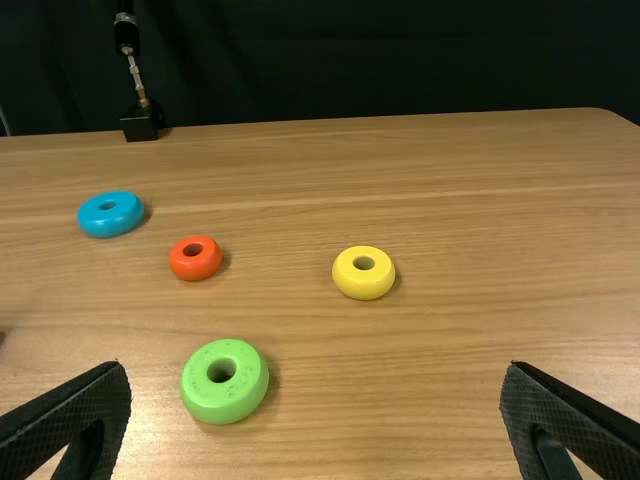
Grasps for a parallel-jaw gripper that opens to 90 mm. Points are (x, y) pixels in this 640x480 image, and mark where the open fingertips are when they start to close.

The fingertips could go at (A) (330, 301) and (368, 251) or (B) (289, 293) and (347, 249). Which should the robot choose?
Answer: A

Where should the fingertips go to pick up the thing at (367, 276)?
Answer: [[319, 276], [406, 282]]

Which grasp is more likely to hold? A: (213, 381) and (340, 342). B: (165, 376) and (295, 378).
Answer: B

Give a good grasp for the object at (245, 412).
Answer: [[167, 413], [283, 364]]

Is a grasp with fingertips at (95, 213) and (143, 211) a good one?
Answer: No

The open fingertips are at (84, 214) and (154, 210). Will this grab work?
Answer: Yes

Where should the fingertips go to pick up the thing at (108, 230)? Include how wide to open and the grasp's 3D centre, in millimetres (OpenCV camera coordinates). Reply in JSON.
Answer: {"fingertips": [[70, 234], [154, 206]], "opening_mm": 82, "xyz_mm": [-203, -23, 394]}

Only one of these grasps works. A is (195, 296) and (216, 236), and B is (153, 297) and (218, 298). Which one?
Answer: A

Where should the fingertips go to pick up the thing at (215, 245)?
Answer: [[159, 275], [234, 253]]

